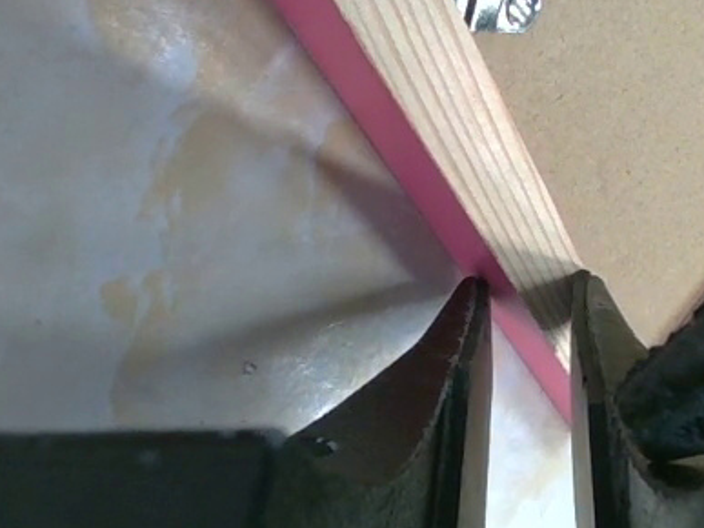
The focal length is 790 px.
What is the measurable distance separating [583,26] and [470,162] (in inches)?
1.70

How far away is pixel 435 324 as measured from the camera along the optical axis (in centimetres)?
11.9

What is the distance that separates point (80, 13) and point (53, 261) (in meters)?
0.03

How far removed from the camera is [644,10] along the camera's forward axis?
14.4 cm

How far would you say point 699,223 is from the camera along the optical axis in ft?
0.61

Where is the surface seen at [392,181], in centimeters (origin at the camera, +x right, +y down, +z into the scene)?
(0.7, -1.4, 13.4)

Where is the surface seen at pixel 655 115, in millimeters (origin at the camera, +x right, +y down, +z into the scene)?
(65, -32, 159)

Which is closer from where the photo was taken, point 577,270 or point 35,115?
point 35,115

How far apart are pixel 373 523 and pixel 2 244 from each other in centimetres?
6.8

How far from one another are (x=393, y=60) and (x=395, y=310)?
59 mm

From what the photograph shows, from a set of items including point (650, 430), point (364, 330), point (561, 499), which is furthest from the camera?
point (561, 499)

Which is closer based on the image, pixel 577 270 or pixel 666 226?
pixel 577 270

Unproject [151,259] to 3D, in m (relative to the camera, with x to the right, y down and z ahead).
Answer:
(-0.026, -0.001, 0.116)

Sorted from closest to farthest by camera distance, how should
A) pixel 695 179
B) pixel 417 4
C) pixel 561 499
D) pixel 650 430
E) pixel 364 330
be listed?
pixel 650 430
pixel 417 4
pixel 364 330
pixel 695 179
pixel 561 499

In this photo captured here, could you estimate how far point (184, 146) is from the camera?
111 mm

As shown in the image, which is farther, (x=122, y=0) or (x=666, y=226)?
(x=666, y=226)

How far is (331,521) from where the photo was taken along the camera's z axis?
0.05m

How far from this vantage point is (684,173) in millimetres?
173

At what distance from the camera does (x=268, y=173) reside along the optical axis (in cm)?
12.0

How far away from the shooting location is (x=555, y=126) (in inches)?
5.68

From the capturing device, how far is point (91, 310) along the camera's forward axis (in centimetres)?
11.5

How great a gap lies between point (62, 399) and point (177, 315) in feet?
0.06

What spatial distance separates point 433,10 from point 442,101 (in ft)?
0.04
